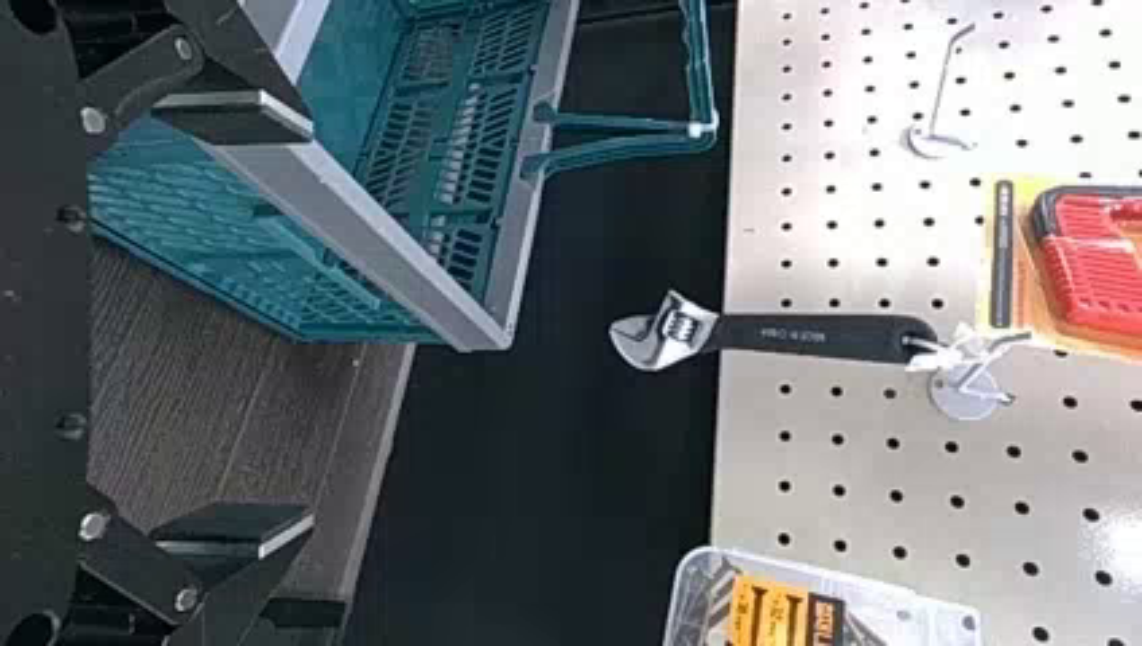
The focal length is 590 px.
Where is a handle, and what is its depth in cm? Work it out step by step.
Position in the image: (833, 337)
Opposite edges: (709, 339), (935, 339)
Size in pixels = 935 - 709 = 226 px
Physical size ~ 11.7 cm
Depth = focal length * physical size / size in pixels = 590 * 11.7 / 226 = 30.5 cm
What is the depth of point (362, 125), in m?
0.485
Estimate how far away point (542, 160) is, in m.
0.359
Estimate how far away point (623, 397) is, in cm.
45.9
